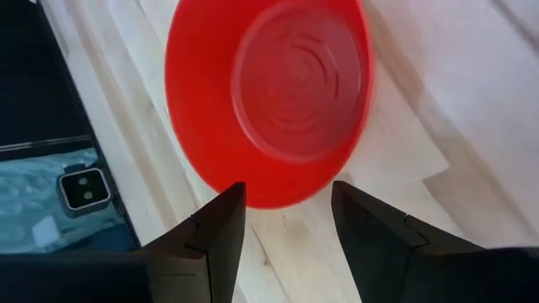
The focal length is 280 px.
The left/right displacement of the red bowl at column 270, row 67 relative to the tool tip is 0.4 inches to the left.
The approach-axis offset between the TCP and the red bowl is 3.1 inches.
